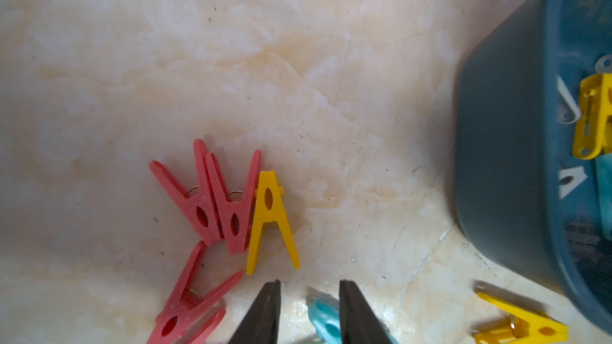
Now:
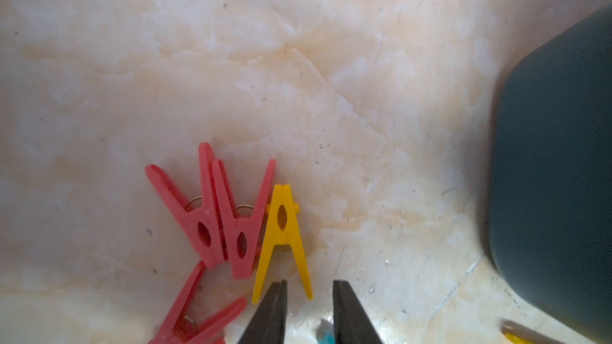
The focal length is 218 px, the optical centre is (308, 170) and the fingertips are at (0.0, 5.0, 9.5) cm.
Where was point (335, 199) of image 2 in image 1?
[316, 181]
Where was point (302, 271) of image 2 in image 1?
[289, 246]
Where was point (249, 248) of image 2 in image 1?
[241, 226]
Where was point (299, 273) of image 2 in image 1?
[287, 248]
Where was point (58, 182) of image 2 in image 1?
[76, 181]
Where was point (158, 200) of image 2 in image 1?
[161, 190]
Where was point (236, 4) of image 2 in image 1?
[220, 17]
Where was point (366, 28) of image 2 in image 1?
[335, 29]
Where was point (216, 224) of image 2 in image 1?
[212, 207]
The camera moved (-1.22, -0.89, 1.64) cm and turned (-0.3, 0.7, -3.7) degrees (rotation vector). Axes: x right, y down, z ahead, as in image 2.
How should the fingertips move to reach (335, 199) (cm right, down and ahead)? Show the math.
In image 1: (316, 181)
Lens distortion: small
Without the rotation = (316, 181) rotated by (0.3, -0.7, 3.7) degrees = (313, 180)
Parallax in x = 313 - 335 = -22 px
Pixels from centre = 313 - 308 = 5 px
Depth = (focal length * move right - pixels from centre * move ahead) / parallax = (218 * (-1.22) - 5 * 1.64) / (-22) = (-265.96 - 8.2) / (-22) = -274.16 / (-22) = 12.5 cm
Right of the camera = (x - centre x) * depth / focal length = (335 - 308) * 12.5 / 218 = 1.5 cm
Down from the camera = (y - centre y) * depth / focal length = (199 - 170) * 12.5 / 218 = 1.7 cm
Offset = (right, down, depth) - fingertips = (1.5, 1.7, 12.5) - (0.0, 5.0, 9.5) = (1.5, -3.3, 3.0) cm
Between the fingers? no
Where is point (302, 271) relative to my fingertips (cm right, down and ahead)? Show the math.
In image 1: (289, 246)
Lens distortion: small
Without the rotation = (289, 246) rotated by (0.3, -0.7, 3.7) degrees = (282, 243)
Parallax in y = 243 - 271 = -28 px
Pixels from centre = 243 - 170 = 73 px
Depth = (focal length * move down - pixels from centre * move ahead) / parallax = (218 * (-0.89) - 73 * 1.64) / (-28) = (-194.02 - 119.72) / (-28) = -313.74 / (-28) = 11.2 cm
Right of the camera ≈ -0.3 cm
Down from the camera ≈ 4.9 cm
Offset = (right, down, depth) - fingertips = (-0.3, 4.9, 11.2) - (0.0, 5.0, 9.5) = (-0.3, -0.1, 1.7) cm
Between the fingers? no
